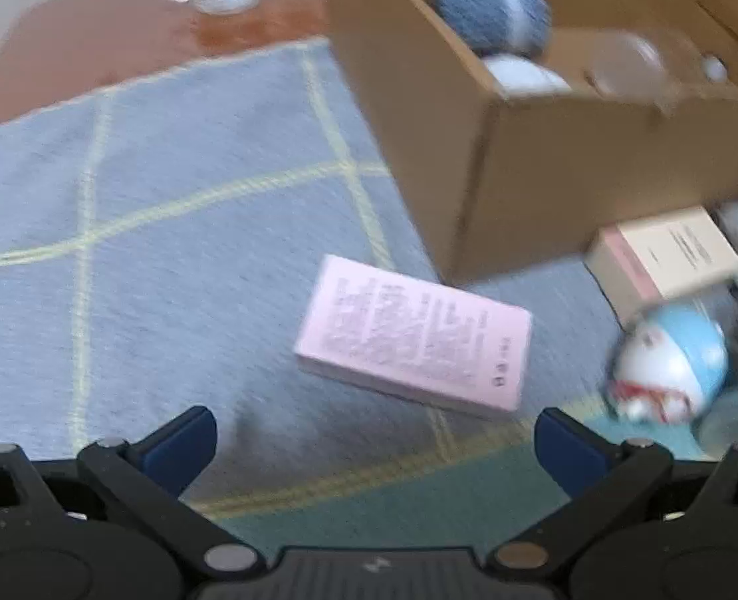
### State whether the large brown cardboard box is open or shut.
Open

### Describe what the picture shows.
A gripper is over a blue-grey checked cloth with a pink box lying on it, near a large brown cardboard box of items, a smaller cream and pink box, and a blue and white figurine.

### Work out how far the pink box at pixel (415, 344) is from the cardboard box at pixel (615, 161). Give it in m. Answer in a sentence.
Going straight from the pink box at pixel (415, 344) to the cardboard box at pixel (615, 161) covers 0.099 metres.

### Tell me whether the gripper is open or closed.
Open

